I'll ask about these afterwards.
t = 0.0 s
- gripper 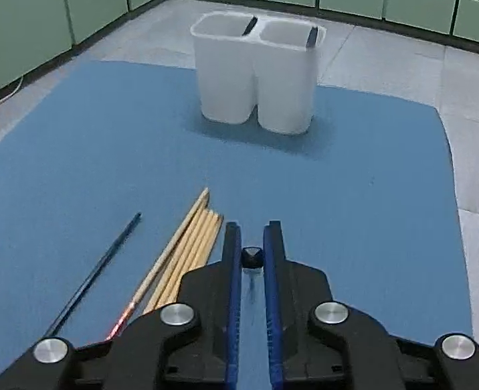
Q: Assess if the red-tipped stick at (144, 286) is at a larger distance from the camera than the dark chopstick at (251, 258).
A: yes
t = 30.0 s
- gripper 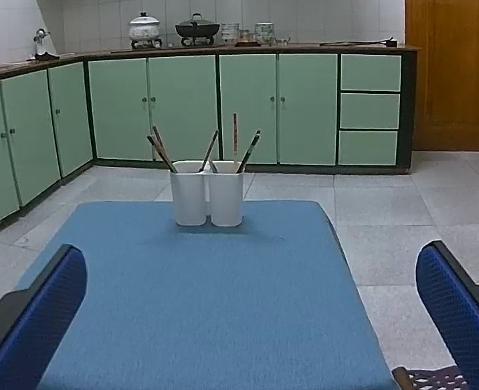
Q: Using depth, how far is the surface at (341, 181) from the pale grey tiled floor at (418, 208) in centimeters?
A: about 54.3 centimeters
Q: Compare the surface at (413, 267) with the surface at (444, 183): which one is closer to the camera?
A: the surface at (413, 267)
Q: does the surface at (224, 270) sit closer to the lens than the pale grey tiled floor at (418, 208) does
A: yes
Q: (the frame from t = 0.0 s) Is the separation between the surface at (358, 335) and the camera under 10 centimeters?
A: yes
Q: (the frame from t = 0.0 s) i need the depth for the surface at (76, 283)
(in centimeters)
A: about 35.6 centimeters
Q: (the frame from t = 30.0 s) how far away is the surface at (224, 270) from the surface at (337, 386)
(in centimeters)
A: about 31.5 centimeters
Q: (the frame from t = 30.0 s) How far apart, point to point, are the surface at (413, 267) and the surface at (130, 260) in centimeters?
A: about 122.0 centimeters
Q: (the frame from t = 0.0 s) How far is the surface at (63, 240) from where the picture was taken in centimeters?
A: about 39.0 centimeters
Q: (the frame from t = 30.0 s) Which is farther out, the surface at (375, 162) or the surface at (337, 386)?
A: the surface at (375, 162)
